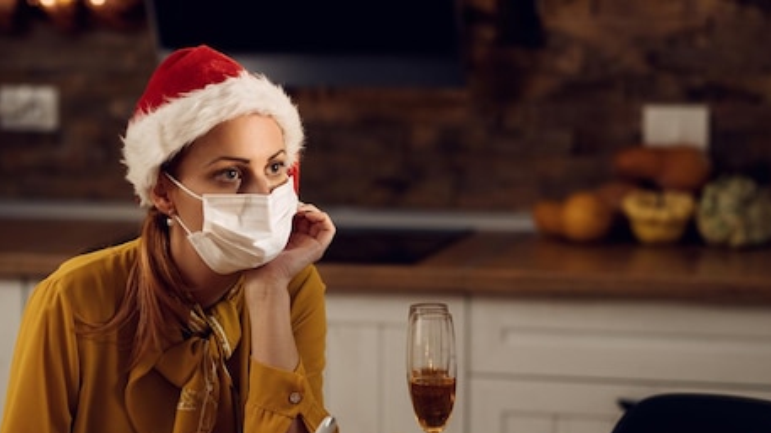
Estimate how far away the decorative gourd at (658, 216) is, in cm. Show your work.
Endpoints: (622, 209), (694, 209)
Physical size ≈ 16.1 cm
Size in the image = 694 − 622 = 72 px
Focal length ≈ 1640 px
Depth = focal length × physical size / size in the image = 1640 × 16.1 / 72 = 366.7 cm
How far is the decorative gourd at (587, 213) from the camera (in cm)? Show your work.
Endpoints: (561, 216), (612, 216)
Physical size ≈ 11.4 cm
Size in the image = 612 − 561 = 51 px
Depth = focal length × physical size / size in the image = 1640 × 11.4 / 51 = 366.6 cm
